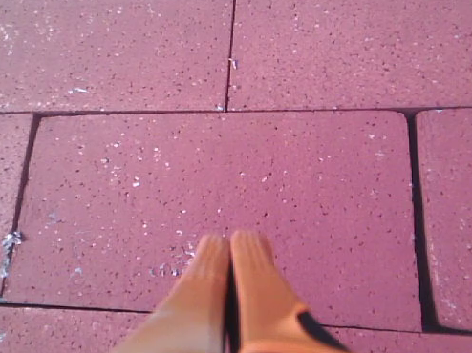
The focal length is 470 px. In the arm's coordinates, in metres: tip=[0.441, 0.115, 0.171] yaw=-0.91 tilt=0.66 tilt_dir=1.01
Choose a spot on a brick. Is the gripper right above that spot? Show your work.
Brick: at (413, 22)
Where the gripper would land: (294, 268)
Gap right in the picture ≈ 0.072 m
Gap up in the picture ≈ 0.145 m
Picture right, in the arm's axes = (cos(yaw), sin(yaw)) = (cos(-0.91), sin(-0.91)) = (0.614, -0.790)
Picture up, in the arm's axes = (-sin(yaw), cos(yaw)) = (0.790, 0.614)
Move = gap right × picture right + gap up × picture up = 0.072 × (0.614, -0.790) + 0.145 × (0.790, 0.614) = (0.159, 0.032) m
New position = tip + move = (0.441, 0.115) + (0.159, 0.032) = (0.600, 0.147) m
Length of the move = √(0.159² + 0.032²) = 0.162 m
Lined up (within 0.02 m)? 0.162 ≥ 0.02, so no
